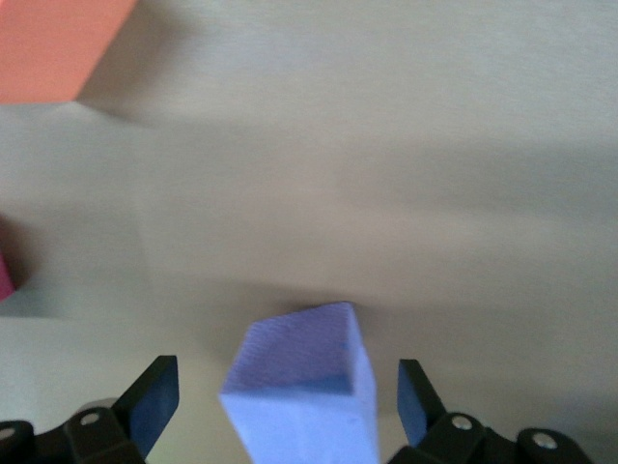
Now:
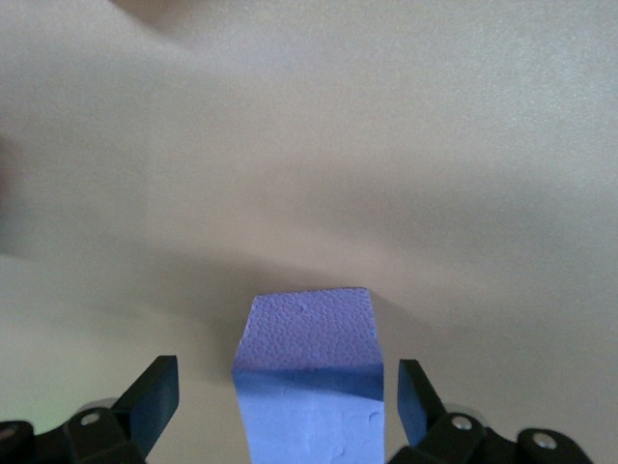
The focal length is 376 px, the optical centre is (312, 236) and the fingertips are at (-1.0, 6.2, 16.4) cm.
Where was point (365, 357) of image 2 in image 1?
[333, 368]
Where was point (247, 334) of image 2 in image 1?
[236, 360]
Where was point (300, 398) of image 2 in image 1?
[284, 412]
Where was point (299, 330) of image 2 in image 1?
[281, 349]
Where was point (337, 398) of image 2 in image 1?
[315, 410]
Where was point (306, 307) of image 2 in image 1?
[292, 328]
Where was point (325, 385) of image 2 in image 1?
[301, 399]
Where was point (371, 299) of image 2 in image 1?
[352, 311]
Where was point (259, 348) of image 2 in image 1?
[243, 371]
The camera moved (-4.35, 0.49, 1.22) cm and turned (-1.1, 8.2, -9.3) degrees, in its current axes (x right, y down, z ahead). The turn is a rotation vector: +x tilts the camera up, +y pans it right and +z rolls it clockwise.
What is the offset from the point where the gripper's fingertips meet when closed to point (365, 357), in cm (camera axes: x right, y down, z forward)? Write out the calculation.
Match in image 1: (333, 368)
Lens distortion: small
With the camera's turn undone = (333, 368) rotated by (1.1, -8.2, 9.3) degrees = (258, 358)
Shift in x = 258 - 365 = -107 px
Pixels from centre = 258 - 312 = -54 px
Depth = (focal length * move right - pixels from centre * move ahead) / shift = (376 * (-4.35) - (-54) * 1.22) / (-107) = (-1635.6 - (-65.88)) / (-107) = -1569.72 / (-107) = 14.7 cm
Right of the camera = (x - centre x) * depth / focal length = (365 - 312) * 14.7 / 376 = 2.1 cm
Down from the camera = (y - centre y) * depth / focal length = (357 - 236) * 14.7 / 376 = 4.7 cm
Offset = (right, down, depth) - fingertips = (2.1, 4.7, 14.7) - (-1.0, 6.2, 16.4) = (3.1, -1.5, -1.7) cm
Between the fingers? maybe
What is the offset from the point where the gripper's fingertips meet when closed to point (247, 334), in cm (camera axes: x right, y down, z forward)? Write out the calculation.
Match in image 1: (236, 360)
Lens distortion: small
With the camera's turn undone = (236, 360) rotated by (1.1, -8.2, 9.3) degrees = (159, 338)
Shift in x = 159 - 247 = -88 px
Pixels from centre = 159 - 312 = -153 px
Depth = (focal length * move right - pixels from centre * move ahead) / shift = (376 * (-4.35) - (-153) * 1.22) / (-88) = (-1635.6 - (-186.66)) / (-88) = -1448.94 / (-88) = 16.5 cm
Right of the camera = (x - centre x) * depth / focal length = (247 - 312) * 16.5 / 376 = -2.9 cm
Down from the camera = (y - centre y) * depth / focal length = (334 - 236) * 16.5 / 376 = 4.3 cm
Offset = (right, down, depth) - fingertips = (-2.9, 4.3, 16.5) - (-1.0, 6.2, 16.4) = (-1.9, -1.9, 0.1) cm
Between the fingers? no
